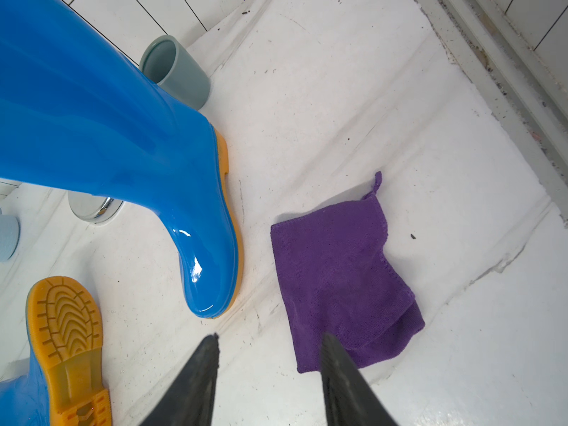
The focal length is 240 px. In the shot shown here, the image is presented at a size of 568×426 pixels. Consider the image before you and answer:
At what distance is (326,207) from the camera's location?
0.262 metres

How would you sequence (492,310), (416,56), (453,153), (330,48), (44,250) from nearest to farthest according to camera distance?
(492,310), (453,153), (416,56), (330,48), (44,250)

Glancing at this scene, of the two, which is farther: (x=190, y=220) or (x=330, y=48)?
(x=330, y=48)

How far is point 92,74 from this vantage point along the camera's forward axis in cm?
18.4

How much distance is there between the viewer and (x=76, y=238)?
434mm

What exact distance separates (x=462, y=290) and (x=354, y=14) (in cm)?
32.1

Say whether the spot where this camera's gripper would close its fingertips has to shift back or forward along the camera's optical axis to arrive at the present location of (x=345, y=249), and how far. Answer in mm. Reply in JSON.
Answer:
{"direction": "forward", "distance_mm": 131}

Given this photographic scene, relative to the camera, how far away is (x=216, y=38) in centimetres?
38.8

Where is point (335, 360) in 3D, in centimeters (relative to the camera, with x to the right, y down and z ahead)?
(1.8, 4.8, 8.5)

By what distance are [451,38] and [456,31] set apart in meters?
0.010

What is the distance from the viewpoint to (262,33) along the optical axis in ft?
1.166

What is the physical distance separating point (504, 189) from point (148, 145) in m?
0.338

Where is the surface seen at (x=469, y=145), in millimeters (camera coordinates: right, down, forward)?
(179, -62, 244)

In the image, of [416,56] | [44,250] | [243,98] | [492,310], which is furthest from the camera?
[44,250]

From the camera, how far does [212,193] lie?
0.942ft

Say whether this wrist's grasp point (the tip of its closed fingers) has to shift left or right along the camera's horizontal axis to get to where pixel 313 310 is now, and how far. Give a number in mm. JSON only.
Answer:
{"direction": "right", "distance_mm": 33}

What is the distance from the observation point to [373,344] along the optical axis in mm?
225

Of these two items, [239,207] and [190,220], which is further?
[239,207]

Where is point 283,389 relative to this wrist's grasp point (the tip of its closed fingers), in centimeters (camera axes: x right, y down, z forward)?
(0.4, 13.0, 16.6)

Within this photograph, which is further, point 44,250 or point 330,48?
point 44,250

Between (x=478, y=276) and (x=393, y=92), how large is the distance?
0.634 ft

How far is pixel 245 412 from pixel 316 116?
33.8 centimetres

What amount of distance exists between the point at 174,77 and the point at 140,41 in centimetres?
15.1

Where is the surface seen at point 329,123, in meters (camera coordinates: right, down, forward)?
(0.055, -0.103, 0.296)

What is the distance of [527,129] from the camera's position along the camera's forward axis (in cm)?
23.3

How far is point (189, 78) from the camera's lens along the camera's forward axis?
32.8 cm

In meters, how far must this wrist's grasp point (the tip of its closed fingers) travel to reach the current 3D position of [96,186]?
0.187
